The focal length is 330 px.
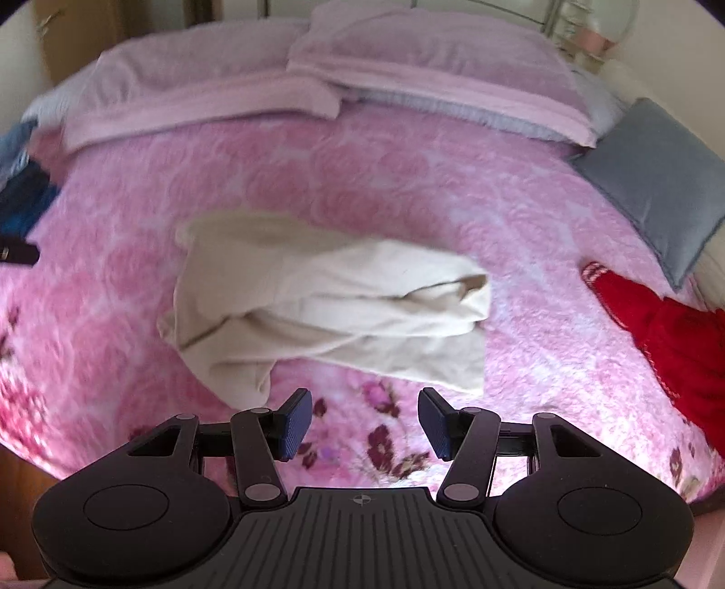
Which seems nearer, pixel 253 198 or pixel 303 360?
pixel 303 360

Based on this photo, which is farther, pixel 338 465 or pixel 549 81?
pixel 549 81

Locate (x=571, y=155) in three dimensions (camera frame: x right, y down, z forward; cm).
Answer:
(58.7, -44.2, 72.4)

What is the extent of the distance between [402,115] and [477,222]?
387mm

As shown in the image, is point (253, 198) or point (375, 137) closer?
point (253, 198)

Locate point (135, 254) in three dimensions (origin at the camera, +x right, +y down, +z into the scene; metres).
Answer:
(-0.379, -0.103, 0.476)

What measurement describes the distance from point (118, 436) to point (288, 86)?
0.71 m

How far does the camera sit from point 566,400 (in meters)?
0.39

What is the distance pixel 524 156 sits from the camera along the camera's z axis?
26.95 inches

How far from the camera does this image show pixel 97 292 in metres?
0.43

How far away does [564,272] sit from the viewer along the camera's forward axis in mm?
510

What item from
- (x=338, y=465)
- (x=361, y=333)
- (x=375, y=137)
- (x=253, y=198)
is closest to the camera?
(x=338, y=465)

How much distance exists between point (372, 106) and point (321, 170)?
11.23 inches

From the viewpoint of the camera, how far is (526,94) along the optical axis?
0.60m

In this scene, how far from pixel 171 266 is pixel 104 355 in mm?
172

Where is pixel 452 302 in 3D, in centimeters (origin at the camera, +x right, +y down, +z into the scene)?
(11.4, -1.5, 40.5)

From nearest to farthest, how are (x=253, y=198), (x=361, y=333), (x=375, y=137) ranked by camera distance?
(x=361, y=333)
(x=253, y=198)
(x=375, y=137)

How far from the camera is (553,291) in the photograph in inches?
19.11

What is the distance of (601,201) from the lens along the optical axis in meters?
0.64

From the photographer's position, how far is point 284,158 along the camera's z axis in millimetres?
615

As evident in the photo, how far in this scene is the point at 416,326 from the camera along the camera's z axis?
411 millimetres

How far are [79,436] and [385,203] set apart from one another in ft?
1.97

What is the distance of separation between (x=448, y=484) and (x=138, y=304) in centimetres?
50.1
